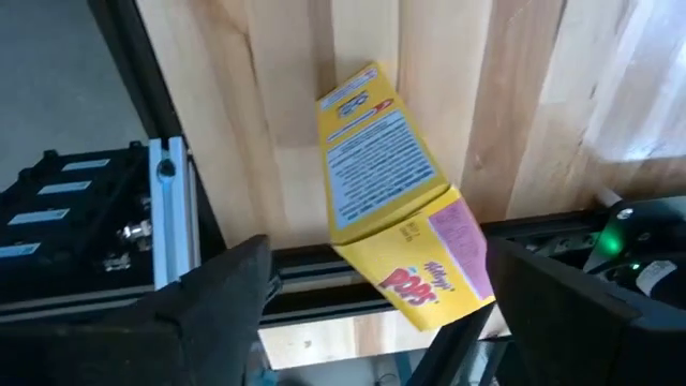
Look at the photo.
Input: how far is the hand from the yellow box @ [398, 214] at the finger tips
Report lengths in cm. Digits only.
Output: 1.3
